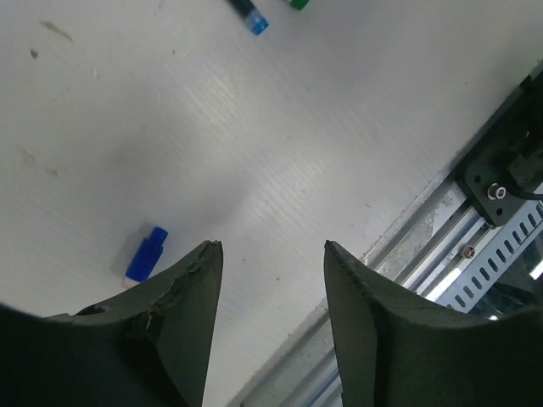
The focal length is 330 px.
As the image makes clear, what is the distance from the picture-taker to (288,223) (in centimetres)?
22.6

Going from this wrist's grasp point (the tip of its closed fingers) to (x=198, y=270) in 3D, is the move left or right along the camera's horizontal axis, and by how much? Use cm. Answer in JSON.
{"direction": "left", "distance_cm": 2.3}

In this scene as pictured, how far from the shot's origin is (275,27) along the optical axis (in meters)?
0.20

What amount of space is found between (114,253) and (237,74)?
130 mm

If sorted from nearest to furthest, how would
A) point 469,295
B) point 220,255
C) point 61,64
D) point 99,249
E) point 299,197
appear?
point 220,255 < point 61,64 < point 99,249 < point 299,197 < point 469,295

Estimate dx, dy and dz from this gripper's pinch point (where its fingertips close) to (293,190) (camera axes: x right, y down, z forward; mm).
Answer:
(14, -29, 73)

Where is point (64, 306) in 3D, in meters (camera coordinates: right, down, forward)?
(-0.125, 0.060, 0.198)

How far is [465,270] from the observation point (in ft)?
0.93

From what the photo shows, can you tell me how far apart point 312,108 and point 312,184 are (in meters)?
0.05

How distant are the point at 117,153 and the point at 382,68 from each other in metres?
0.18

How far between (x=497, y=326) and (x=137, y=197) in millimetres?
191

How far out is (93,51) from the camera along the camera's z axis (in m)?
0.17

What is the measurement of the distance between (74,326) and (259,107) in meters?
0.18

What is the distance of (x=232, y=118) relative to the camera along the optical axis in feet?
0.66

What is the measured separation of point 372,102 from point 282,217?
0.10 metres

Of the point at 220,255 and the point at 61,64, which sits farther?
the point at 61,64

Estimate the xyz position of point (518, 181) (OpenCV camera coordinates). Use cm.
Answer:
(19.4, -2.0, 25.8)

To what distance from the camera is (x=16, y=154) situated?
0.17 m

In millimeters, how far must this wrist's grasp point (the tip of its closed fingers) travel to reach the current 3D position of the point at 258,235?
73

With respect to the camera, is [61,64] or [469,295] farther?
[469,295]

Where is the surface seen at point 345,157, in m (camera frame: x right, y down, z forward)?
(0.051, -0.034, 0.228)

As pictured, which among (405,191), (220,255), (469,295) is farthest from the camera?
(469,295)

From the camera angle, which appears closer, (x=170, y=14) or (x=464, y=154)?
(x=170, y=14)

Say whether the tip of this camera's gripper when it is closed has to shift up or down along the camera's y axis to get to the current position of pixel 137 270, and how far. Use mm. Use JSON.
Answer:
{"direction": "down", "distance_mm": 19}

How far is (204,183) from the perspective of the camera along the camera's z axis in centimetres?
20.5

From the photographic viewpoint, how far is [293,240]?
0.23 metres

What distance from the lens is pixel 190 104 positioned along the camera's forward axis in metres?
0.19
